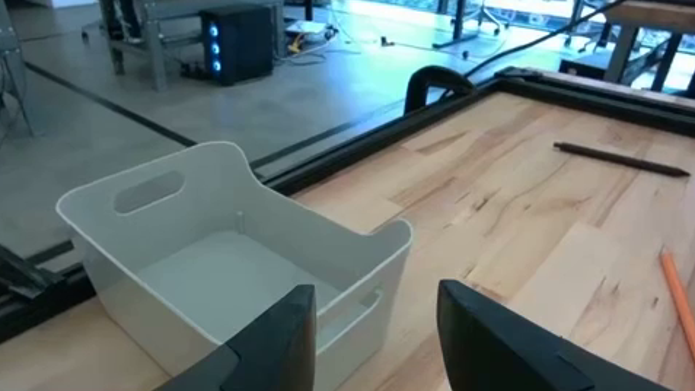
**A hand reaching in from which edge of the photo is less likely to knock the orange pencil at (694, 337), left or right?
A: left
B: right**
A

**Which side of the orange pencil at (694, 337) do I nudge, right or left, so it ends up closer to the middle of the image?
A: right
B: left**
A

